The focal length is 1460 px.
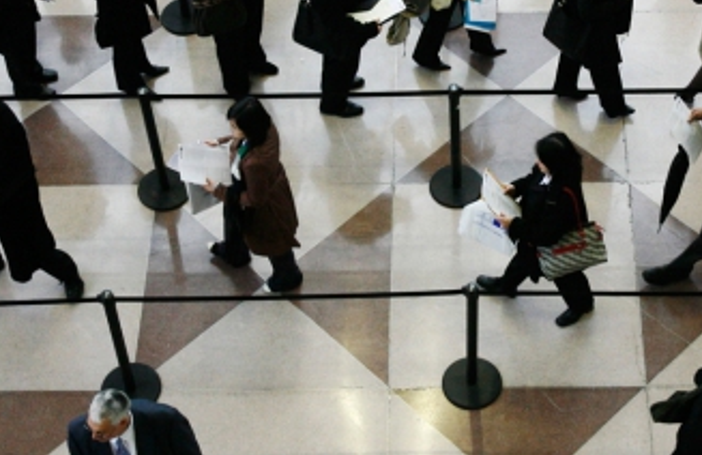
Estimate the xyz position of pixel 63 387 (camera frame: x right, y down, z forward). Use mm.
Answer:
(-1444, 804, 7280)

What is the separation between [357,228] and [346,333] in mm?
738

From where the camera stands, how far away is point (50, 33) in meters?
9.16

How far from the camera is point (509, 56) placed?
8918 mm

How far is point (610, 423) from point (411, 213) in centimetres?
166

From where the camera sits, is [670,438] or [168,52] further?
[168,52]

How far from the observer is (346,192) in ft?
26.8

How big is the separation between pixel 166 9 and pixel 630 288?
11.5 ft

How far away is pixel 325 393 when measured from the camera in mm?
7230

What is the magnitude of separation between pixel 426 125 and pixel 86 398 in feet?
8.56

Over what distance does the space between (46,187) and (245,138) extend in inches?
78.2

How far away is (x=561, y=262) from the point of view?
6970 mm

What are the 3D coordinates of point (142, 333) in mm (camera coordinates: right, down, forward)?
(-1075, 549, 7504)

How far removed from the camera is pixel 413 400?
23.6 ft

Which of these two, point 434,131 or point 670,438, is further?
point 434,131

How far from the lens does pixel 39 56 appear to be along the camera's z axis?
8.98m

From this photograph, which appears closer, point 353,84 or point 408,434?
point 408,434

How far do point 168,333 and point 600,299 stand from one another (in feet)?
7.28

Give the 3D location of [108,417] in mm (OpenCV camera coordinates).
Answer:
(-899, 704, 5387)

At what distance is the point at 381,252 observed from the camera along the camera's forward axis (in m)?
7.86

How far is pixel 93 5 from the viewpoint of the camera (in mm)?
9331
